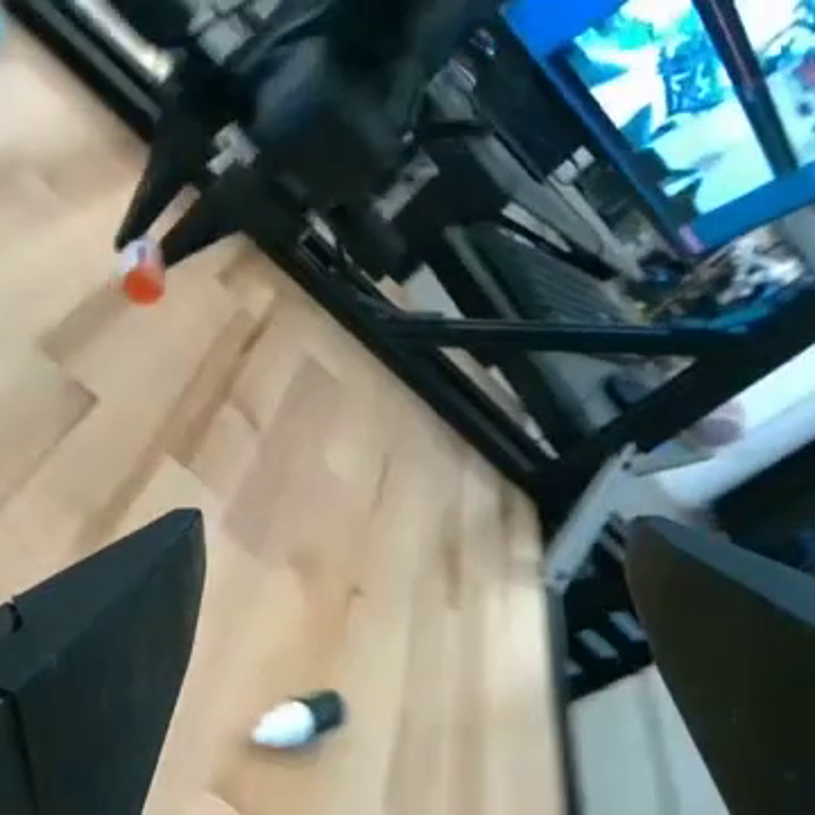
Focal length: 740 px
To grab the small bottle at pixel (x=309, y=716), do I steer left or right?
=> left
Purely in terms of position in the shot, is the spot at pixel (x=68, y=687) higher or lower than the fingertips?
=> lower
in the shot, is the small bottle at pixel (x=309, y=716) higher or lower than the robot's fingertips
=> lower
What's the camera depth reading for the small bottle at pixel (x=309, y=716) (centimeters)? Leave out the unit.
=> 32.4
